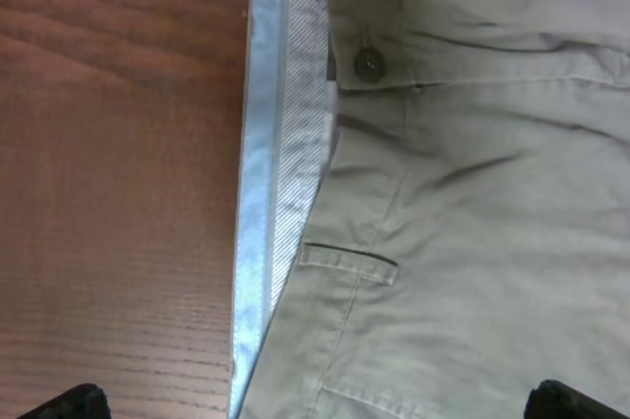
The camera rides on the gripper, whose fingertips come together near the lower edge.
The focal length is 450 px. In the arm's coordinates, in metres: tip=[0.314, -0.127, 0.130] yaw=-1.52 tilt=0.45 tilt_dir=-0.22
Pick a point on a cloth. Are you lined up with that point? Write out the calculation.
Cloth: pixel (528, 254)
Where the gripper would land: (284, 312)
Error right in the image ≈ 0.124 m
Error up in the image ≈ 0.029 m
Image right, in the arm's axes = (cos(yaw), sin(yaw)) = (cos(-1.52), sin(-1.52)) = (0.051, -0.999)
Image up, in the arm's axes = (-sin(yaw), cos(yaw)) = (0.999, 0.051)
Move = error right * image right + error up * image up = 0.124 * (0.051, -0.999) + 0.029 * (0.999, 0.051) = (0.035, -0.122) m
New position = tip + move = (0.314, -0.127) + (0.035, -0.122) = (0.349, -0.249) m
Length of the move = sqrt(0.035^2 + (-0.122)^2) = 0.127 m
Lined up (within 0.02 m)? 0.127 >= 0.02, so no
